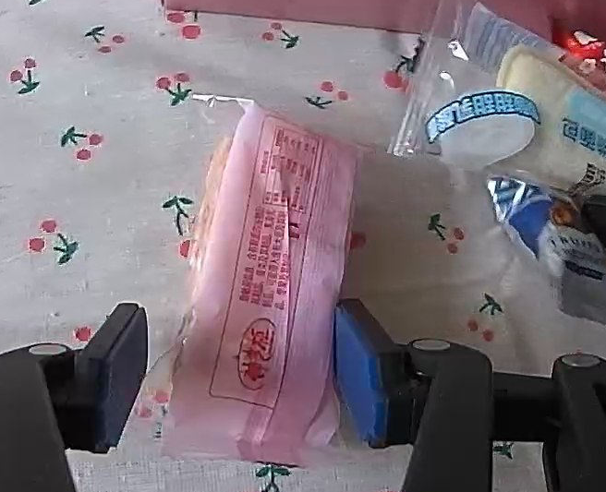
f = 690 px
Weighing the point at (111, 245) against the pink wafer pack near (275, 270) for camera distance, the nearer is the pink wafer pack near (275, 270).
distance from the pink wafer pack near (275, 270) to the point at (570, 219) is roughly 9.3 cm
Judging by eye, the point at (570, 219) is 18.9 cm from the camera.
Relative to the camera, the point at (82, 155) sits at a depth of 19.0 cm.
The point at (20, 273) and the point at (23, 412) sit about 10.0 cm from each other.
